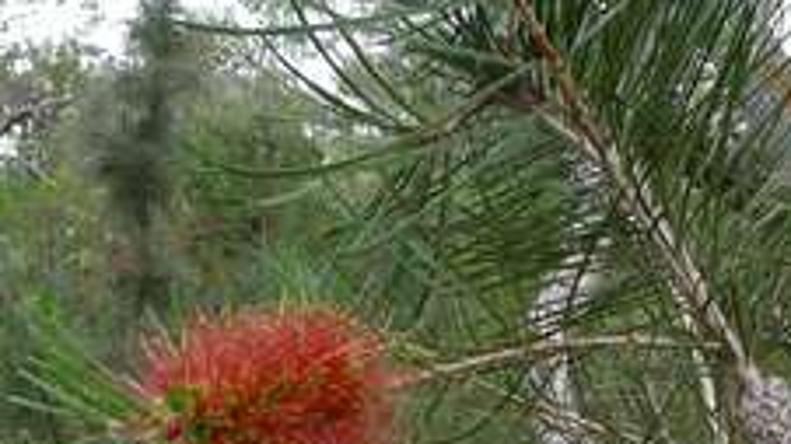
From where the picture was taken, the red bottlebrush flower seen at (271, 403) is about 29.5 inches away.
